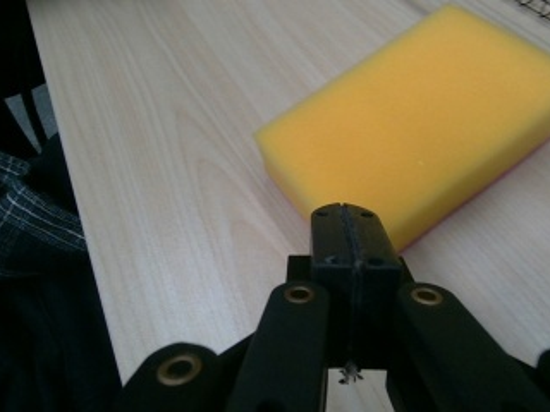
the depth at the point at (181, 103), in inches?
8.7
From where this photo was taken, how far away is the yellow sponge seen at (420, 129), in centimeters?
13.1
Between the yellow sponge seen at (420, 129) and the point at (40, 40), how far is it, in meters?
0.303
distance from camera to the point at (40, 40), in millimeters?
299
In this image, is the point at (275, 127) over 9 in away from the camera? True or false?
false
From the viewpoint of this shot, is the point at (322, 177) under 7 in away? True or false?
true
